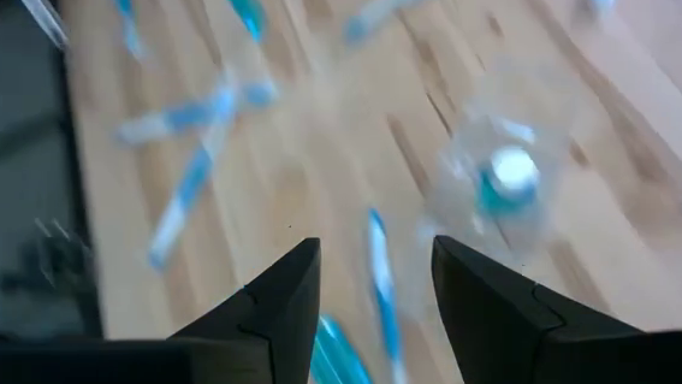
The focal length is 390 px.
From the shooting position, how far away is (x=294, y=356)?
73 millimetres

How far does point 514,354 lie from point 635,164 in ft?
1.015

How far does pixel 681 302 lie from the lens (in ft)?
0.878

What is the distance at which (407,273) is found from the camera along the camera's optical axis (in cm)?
31.9

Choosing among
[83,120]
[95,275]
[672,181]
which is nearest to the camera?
[672,181]

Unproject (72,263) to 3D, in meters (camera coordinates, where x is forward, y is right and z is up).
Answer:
(0.388, -0.265, -0.070)

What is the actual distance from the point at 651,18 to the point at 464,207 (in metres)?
0.227

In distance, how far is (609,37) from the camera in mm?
330

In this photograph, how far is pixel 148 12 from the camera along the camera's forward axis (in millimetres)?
474

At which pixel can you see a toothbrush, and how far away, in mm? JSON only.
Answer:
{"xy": [385, 302], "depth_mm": 317}

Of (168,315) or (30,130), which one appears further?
(30,130)

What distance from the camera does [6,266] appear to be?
410mm

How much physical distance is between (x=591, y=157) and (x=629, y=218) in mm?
54

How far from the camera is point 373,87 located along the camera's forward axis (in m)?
0.372

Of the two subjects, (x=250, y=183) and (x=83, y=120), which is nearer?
(x=250, y=183)

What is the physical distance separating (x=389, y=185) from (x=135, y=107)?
0.300 m

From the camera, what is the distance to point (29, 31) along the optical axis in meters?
0.521

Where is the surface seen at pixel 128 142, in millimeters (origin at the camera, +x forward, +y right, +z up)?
(425, -230, 53)
